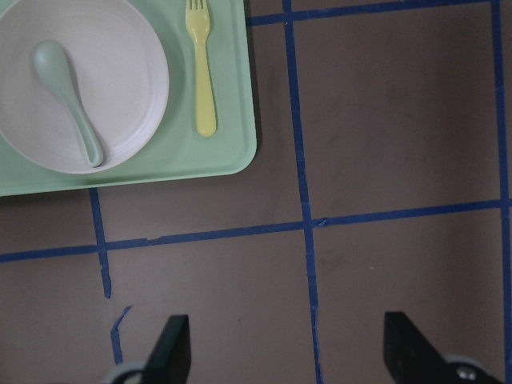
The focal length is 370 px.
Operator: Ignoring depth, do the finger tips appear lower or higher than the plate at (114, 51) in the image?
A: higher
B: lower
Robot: B
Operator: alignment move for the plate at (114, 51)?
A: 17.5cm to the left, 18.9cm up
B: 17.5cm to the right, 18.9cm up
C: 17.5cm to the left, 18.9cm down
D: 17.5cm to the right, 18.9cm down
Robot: A
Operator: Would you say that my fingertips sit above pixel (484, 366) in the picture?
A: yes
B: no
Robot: A
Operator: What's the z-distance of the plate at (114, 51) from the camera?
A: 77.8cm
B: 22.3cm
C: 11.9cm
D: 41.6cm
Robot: D
